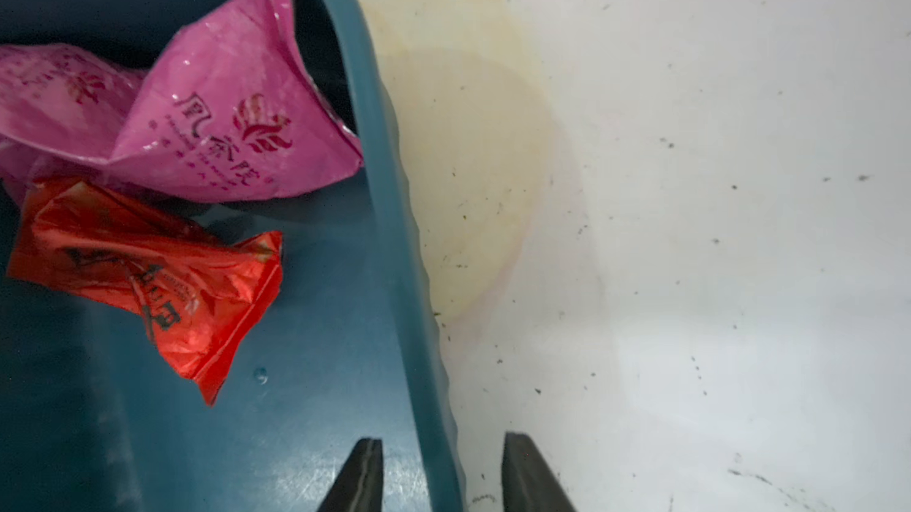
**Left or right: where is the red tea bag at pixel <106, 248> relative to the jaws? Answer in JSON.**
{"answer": "left"}

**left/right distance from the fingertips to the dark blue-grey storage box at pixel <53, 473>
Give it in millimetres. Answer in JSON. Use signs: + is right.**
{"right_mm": -145}

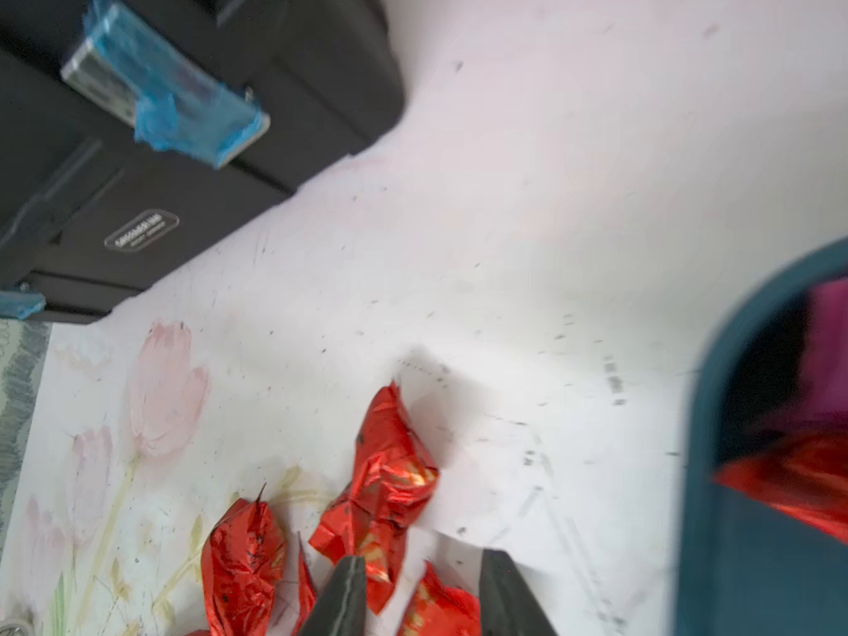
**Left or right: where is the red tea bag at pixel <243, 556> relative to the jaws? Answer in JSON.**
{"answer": "left"}

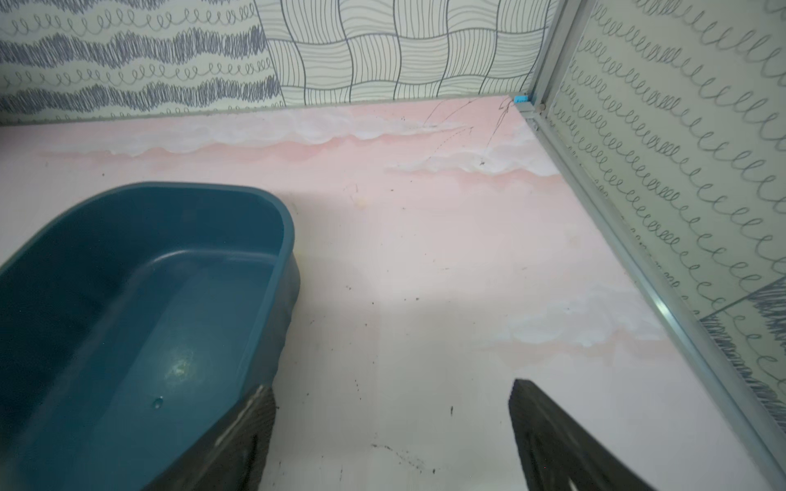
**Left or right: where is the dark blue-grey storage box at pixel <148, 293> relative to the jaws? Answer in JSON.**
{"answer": "left"}

